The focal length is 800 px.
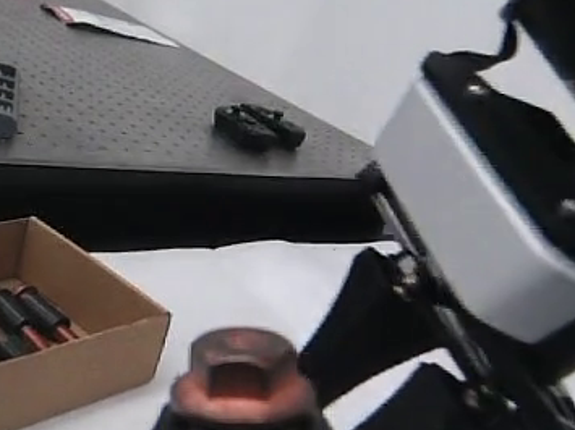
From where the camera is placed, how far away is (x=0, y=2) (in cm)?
121.9

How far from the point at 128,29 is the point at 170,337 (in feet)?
2.876

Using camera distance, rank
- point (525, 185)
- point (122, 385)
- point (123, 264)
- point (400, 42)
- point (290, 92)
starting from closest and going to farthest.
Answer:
point (525, 185) → point (122, 385) → point (123, 264) → point (400, 42) → point (290, 92)

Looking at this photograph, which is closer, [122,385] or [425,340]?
[425,340]

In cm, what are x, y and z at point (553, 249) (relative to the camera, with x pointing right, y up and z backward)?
(5.9, -0.8, -18.3)

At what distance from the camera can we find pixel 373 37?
1071 mm

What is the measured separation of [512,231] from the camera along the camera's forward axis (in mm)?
185

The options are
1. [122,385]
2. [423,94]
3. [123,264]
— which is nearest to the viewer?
[423,94]

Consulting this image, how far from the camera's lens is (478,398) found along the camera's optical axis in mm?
247

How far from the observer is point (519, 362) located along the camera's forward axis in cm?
23.5

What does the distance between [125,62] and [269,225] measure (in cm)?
39.5

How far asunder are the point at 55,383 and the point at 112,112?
468mm

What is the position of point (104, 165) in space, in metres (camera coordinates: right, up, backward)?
(-0.158, 0.043, -0.683)

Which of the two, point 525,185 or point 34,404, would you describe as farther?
point 34,404

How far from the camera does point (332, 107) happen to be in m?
1.128

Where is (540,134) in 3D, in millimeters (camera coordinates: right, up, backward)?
(63, 20, -208)

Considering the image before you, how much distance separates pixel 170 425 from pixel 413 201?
127mm

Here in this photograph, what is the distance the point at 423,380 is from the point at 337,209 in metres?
0.654

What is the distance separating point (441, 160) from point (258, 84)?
104.8 centimetres

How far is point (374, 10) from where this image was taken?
106.7 cm

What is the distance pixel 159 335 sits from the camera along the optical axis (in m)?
0.478

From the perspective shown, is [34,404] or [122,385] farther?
[122,385]

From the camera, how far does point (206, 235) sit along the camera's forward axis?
79.1 centimetres
